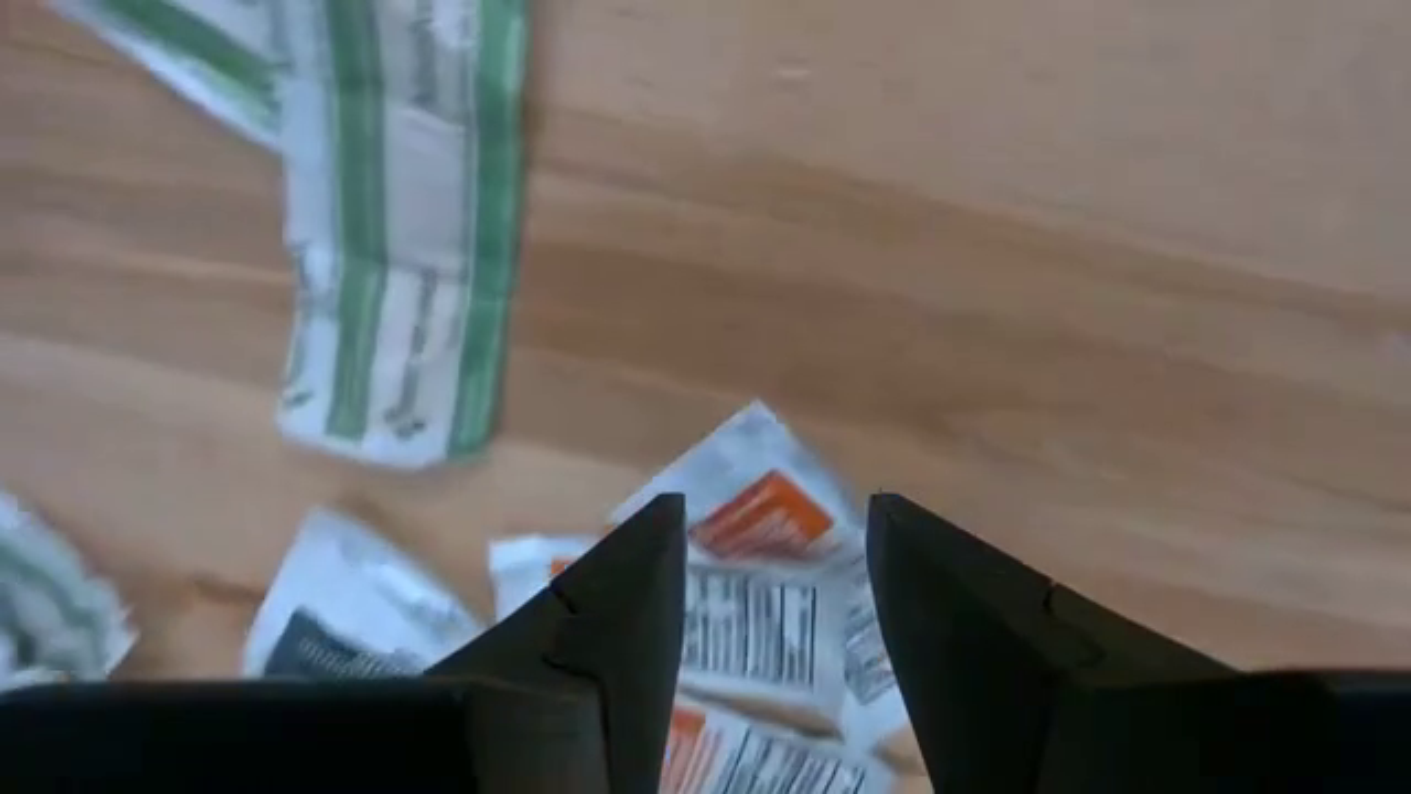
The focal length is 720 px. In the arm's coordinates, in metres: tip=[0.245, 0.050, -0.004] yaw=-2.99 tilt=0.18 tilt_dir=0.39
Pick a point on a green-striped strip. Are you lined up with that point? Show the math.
Green-striped strip: at (400, 245)
Going straight down, the gripper lands at: (793, 495)
Offset right in the image ≈ -0.062 m
Offset up in the image ≈ 0.039 m
Image right, in the arm's axes = (cos(yaw), sin(yaw)) = (cos(-2.99), sin(-2.99)) = (-0.989, -0.151)
Image up, in the arm's axes = (-sin(yaw), cos(yaw)) = (0.151, -0.989)
Move = offset right × image right + offset up × image up = -0.062 × (-0.989, -0.151) + 0.039 × (0.151, -0.989) = (0.067, -0.029) m
Target = tip + move = (0.245, 0.050) + (0.067, -0.029) = (0.312, 0.021) m
Distance to move = √(0.067² + (-0.029)²) = 0.073 m
Lined up (within 0.02 m)? 0.073 ≥ 0.02, so no
